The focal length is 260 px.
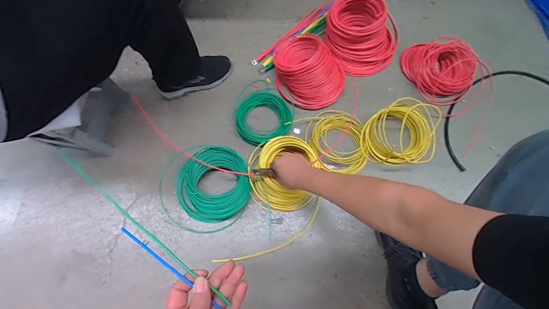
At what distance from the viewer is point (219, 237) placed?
2.454 ft

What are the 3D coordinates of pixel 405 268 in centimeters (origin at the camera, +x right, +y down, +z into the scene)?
(31.0, 27.1, 61.2)

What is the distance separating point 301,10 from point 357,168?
0.636 meters

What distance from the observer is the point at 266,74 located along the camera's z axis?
35.54 inches

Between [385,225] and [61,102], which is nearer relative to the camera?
[385,225]

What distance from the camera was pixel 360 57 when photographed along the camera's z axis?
0.891 m

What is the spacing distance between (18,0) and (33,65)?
10.4 cm

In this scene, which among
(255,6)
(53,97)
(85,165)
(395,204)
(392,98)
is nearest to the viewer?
(395,204)

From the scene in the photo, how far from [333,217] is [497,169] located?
428 mm

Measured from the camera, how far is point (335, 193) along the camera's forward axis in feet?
1.614

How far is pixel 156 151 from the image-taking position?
83.6 centimetres

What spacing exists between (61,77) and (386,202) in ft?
2.137

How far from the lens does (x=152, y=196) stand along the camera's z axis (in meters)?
0.787

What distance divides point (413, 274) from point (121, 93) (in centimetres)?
97.5

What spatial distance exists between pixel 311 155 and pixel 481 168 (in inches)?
20.89

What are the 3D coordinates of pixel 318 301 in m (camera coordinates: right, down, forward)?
(0.117, 0.394, 0.693)

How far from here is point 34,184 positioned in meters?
0.807

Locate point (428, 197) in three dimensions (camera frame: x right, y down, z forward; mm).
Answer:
(218, 62, 366)

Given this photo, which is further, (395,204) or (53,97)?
(53,97)

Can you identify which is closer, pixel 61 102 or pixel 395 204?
pixel 395 204

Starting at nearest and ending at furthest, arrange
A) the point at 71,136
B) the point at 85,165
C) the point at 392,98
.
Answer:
the point at 71,136
the point at 85,165
the point at 392,98

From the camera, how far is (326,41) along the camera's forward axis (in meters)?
0.924

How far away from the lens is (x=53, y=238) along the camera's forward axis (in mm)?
752
